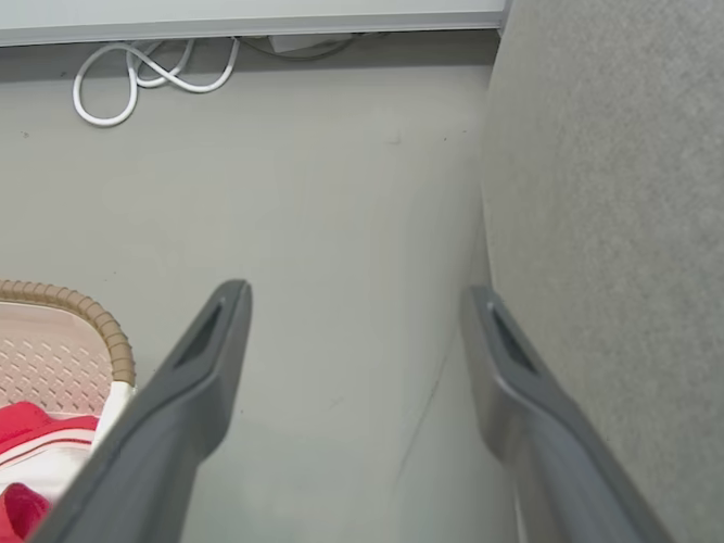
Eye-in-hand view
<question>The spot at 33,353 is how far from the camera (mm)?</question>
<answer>Around 332 mm</answer>
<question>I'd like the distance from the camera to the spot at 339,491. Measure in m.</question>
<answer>Around 0.376 m</answer>
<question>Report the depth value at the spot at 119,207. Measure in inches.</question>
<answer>Around 21.0 in</answer>
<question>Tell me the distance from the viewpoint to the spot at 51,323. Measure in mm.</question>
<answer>Around 303 mm</answer>
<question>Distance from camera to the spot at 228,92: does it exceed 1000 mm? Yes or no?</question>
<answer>No</answer>
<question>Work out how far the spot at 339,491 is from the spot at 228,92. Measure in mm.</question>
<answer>Around 476 mm</answer>
